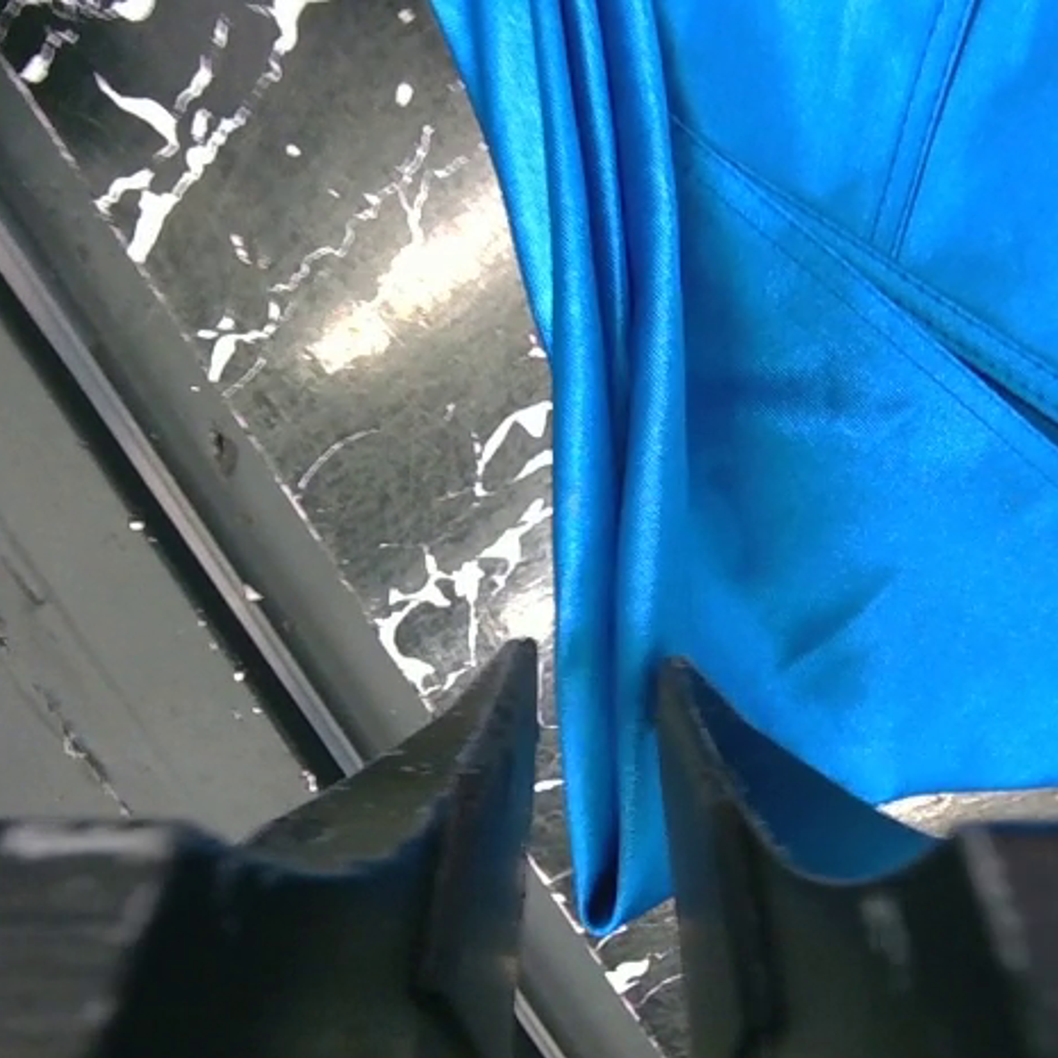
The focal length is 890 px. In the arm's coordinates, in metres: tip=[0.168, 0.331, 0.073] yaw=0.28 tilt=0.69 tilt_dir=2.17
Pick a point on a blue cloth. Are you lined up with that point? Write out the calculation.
Blue cloth: pixel (924, 294)
Spot straight below the gripper: (606, 647)
Gap right in the image ≈ 0.054 m
Gap up in the image ≈ 0.064 m
Image right, in the arm's axes = (cos(yaw), sin(yaw)) = (cos(0.28), sin(0.28)) = (0.961, 0.276)
Image up, in the arm's axes = (-sin(yaw), cos(yaw)) = (-0.276, 0.961)
Move = gap right × image right + gap up × image up = 0.054 × (0.961, 0.276) + 0.064 × (-0.276, 0.961) = (0.034, 0.076) m
Target = tip + move = (0.168, 0.331) + (0.034, 0.076) = (0.202, 0.407) m
Length of the move = √(0.034² + 0.076²) = 0.083 m
Lined up (within 0.02 m)? 0.083 ≥ 0.02, so no
